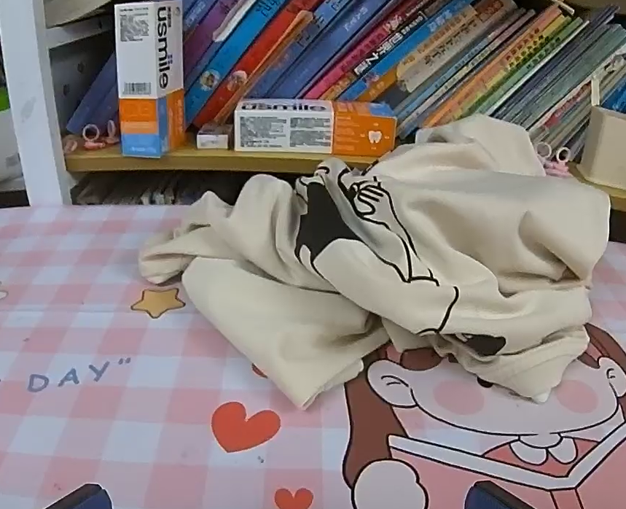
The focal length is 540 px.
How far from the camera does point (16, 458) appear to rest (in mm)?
222

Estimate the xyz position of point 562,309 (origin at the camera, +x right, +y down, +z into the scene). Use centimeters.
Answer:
(15.0, 2.8, 30.1)

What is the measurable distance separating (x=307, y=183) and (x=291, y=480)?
0.19m

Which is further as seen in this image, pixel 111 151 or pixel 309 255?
pixel 111 151

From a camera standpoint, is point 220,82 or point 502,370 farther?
point 220,82

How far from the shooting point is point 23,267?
0.38 meters

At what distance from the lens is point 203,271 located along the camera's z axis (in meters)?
0.33

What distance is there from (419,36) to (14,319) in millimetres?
423

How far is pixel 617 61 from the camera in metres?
0.49

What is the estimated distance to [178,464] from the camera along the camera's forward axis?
0.23 m

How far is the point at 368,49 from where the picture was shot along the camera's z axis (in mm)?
496

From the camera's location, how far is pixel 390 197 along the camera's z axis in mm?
298

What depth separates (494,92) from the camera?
1.693ft

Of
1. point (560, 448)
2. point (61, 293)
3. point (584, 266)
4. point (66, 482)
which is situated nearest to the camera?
point (66, 482)

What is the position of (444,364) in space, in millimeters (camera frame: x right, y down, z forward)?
(75, 61, 300)

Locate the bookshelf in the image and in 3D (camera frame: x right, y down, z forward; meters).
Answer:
(361,35), at (0.047, -0.213, 0.494)

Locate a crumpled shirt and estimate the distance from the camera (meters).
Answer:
[397, 261], 0.281 meters

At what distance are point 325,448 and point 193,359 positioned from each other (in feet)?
0.31

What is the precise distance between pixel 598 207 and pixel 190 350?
0.905ft
